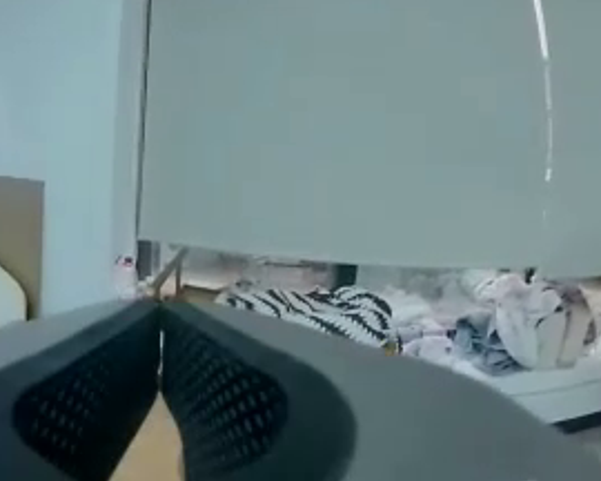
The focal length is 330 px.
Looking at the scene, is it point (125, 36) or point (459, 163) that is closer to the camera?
point (125, 36)

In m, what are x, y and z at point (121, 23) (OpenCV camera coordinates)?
(-0.651, -0.832, 0.988)

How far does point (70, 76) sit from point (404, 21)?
4.612ft

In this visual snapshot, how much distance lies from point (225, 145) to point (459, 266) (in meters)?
1.070

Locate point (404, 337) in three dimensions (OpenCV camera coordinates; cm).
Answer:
(42.4, 39.4, 148.9)

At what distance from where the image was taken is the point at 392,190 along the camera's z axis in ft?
4.541

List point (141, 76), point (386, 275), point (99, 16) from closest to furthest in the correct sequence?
point (99, 16) → point (141, 76) → point (386, 275)

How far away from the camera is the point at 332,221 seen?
4.611 feet

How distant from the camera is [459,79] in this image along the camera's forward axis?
4.224ft

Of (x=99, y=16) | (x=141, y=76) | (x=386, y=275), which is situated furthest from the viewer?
(x=386, y=275)

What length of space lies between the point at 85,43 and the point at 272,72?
79.9cm

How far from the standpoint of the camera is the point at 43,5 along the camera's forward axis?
0.929 meters

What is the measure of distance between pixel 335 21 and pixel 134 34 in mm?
843

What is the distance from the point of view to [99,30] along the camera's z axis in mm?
987

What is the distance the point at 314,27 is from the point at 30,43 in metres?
1.282

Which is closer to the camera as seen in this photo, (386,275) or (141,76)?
(141,76)

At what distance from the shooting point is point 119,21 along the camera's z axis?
984mm

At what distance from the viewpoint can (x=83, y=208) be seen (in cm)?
116.9

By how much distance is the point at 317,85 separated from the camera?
126.7cm

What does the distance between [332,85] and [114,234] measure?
1059 millimetres

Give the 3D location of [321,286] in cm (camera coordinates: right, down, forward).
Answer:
(9.1, 19.2, 154.0)

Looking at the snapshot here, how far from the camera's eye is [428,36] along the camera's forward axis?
1.238m

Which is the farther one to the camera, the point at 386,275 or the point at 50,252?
the point at 386,275
